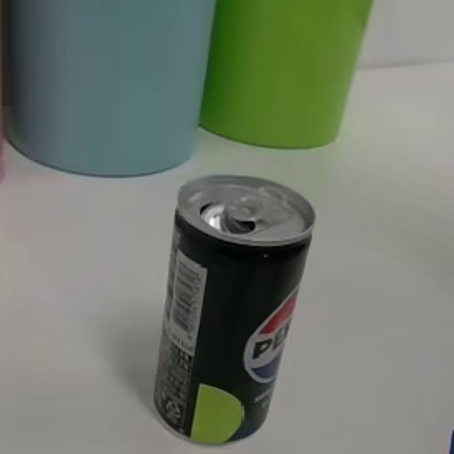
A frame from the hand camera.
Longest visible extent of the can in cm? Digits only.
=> 11.3
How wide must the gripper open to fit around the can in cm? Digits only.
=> 4.8
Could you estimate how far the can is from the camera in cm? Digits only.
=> 22.8
